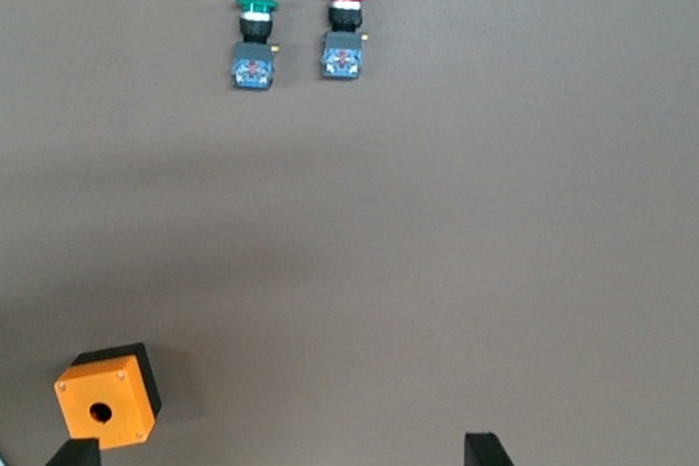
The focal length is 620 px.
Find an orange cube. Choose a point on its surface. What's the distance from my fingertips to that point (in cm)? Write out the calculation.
Where the fingertips would meet: pixel (283, 445), depth ≈ 16.4 cm
Orange cube: pixel (107, 396), depth ≈ 58.7 cm
Forward = object depth - fingertip depth = 58.7 - 16.4 = 42.3 cm
Right of the fingertips ≈ -19.6 cm
Down from the fingertips ≈ 10.8 cm
Straight-line distance = √(forward² + right² + down²) = √(42.3² + (-19.6)² + 10.8²) = 47.9 cm
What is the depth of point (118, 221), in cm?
61.0
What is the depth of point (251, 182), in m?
0.601
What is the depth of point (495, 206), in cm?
60.8
